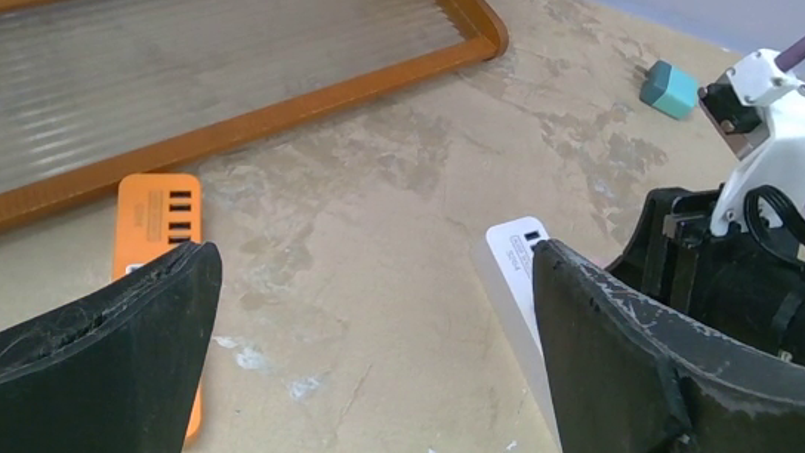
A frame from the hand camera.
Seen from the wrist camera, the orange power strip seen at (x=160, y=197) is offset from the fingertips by 144 mm to the left.
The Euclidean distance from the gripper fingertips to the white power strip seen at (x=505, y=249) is 307 mm.
